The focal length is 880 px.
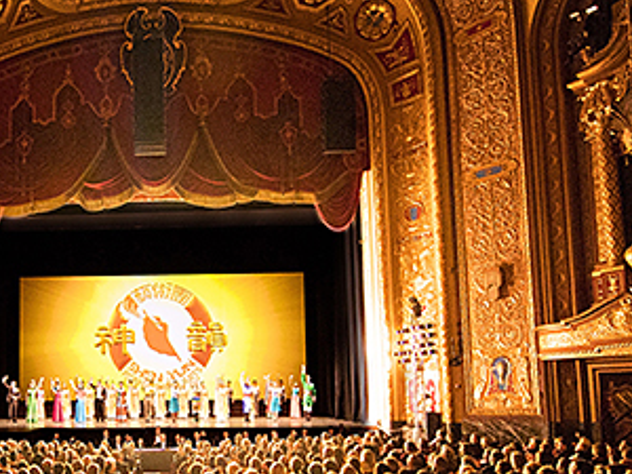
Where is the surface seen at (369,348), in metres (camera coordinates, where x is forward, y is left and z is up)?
(18.40, -1.02, -2.32)

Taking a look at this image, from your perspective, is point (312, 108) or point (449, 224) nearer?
point (449, 224)

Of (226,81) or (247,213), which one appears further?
(247,213)

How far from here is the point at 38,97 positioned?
17.7 meters

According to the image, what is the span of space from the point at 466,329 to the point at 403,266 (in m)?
2.29

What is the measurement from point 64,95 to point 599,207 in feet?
34.2

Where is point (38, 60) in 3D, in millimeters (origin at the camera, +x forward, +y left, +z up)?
(17858, 5796, 3694)

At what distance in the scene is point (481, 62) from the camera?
15.4 m

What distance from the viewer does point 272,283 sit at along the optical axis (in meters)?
23.7

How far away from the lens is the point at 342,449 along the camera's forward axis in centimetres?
1117

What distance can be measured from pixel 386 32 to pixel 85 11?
6125 mm

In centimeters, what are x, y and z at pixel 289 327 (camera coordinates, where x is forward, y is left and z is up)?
(2341, 78, -242)

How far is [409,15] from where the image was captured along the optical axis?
16.9 metres

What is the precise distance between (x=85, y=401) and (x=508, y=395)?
10773mm

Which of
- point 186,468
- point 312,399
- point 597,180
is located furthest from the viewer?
point 312,399

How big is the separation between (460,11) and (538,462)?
8.64 m

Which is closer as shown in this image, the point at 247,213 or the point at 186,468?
the point at 186,468

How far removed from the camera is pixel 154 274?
23.1m

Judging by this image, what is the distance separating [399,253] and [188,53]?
6029 mm

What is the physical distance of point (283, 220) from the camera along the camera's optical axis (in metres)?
23.6

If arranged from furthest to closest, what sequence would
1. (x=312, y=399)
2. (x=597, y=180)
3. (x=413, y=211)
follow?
(x=312, y=399), (x=413, y=211), (x=597, y=180)

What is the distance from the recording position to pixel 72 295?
74.8ft

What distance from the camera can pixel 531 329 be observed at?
551 inches
